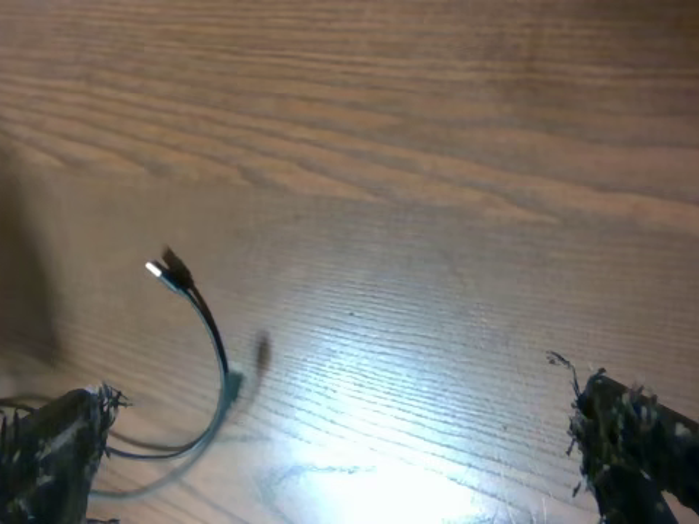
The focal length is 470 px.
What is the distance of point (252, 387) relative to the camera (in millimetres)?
343

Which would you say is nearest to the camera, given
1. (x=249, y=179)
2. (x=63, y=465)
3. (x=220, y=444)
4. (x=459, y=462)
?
(x=63, y=465)

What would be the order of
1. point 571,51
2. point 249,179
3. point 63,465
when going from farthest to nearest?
point 249,179, point 571,51, point 63,465

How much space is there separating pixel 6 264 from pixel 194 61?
0.828ft

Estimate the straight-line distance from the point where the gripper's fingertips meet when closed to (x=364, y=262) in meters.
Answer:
0.219

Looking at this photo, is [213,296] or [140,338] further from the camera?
[140,338]

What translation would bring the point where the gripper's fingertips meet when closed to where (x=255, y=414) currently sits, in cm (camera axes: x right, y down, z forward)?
(-6.4, 7.7, 24.9)

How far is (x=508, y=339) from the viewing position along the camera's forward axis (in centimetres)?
29.0

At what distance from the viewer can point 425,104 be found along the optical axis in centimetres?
29.2

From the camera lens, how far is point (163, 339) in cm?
36.2

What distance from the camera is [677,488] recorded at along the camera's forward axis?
0.225ft

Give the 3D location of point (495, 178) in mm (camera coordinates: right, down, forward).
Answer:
(86, -50, 284)

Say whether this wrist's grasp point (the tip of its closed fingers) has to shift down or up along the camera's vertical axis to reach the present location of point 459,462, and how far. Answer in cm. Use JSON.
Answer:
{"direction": "down", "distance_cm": 9.3}

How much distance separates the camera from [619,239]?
0.269 meters

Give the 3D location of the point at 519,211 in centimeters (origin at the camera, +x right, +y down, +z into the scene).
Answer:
(9.9, -3.0, 28.2)

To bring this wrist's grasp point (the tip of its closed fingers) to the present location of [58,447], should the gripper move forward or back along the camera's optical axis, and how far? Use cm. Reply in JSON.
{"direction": "back", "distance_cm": 1.9}

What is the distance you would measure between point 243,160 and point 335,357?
0.495 feet

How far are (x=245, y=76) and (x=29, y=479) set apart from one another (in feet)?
0.993

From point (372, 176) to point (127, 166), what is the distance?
195 mm

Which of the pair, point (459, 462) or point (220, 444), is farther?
point (220, 444)

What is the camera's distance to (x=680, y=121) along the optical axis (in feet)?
0.841

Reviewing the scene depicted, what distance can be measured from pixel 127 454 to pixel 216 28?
13.47 inches

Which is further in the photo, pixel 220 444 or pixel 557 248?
pixel 220 444

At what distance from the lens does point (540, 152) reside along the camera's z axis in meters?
0.276

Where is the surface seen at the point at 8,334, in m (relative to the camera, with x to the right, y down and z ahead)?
(-0.309, 0.065, 0.410)

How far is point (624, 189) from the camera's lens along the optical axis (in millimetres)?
266

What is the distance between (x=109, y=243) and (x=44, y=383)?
0.148 meters
